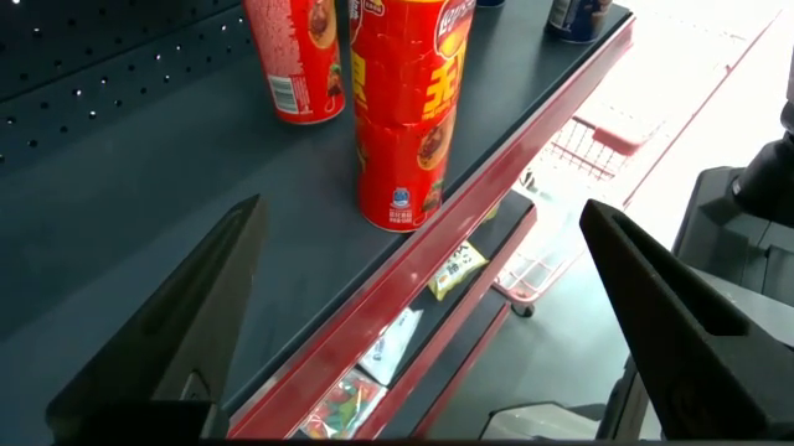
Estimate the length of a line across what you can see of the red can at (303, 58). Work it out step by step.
Real size: about 6.2 cm
Endpoints: (261, 63), (339, 55)
Apparent size = sqrt((339 - 261)^2 + (63 - 55)^2) = 78 px
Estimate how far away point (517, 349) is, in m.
1.255
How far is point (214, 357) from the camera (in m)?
0.087
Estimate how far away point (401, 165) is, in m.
0.266
